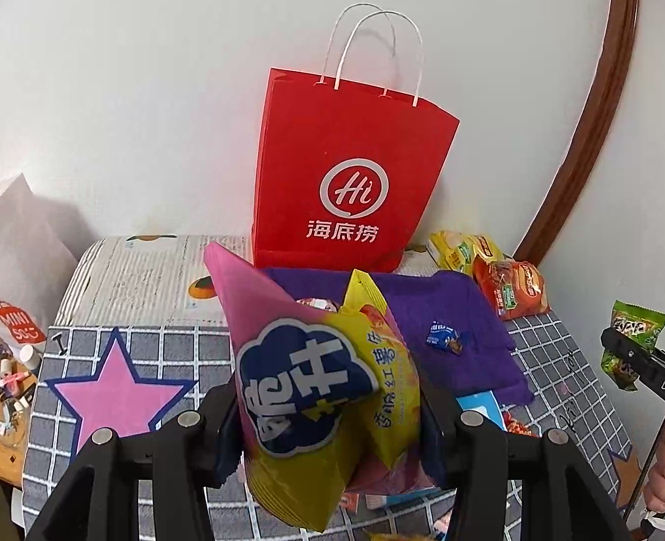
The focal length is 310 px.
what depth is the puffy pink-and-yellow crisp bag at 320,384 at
~6.8 centimetres.
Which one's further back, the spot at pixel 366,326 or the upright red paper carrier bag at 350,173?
The upright red paper carrier bag at 350,173.
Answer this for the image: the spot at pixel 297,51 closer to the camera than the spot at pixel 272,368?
No.
